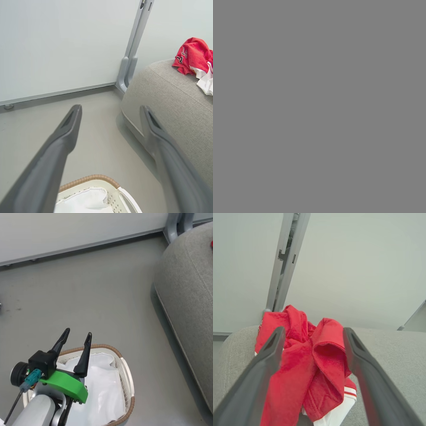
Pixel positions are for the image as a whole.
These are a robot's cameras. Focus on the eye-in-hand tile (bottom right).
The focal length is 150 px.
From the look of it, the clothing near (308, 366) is 20.5 centimetres from the camera.
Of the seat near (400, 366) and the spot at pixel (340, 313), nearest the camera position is the seat near (400, 366).
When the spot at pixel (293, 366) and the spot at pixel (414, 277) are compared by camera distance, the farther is the spot at pixel (414, 277).
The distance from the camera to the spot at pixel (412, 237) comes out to 68.7 centimetres.
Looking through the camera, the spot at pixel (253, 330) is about 37.4 centimetres away.
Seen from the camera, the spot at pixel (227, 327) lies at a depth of 63.5 centimetres.
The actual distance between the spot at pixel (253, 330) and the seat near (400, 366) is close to 44.8 centimetres.
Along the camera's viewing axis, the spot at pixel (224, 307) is 57.3 centimetres out.
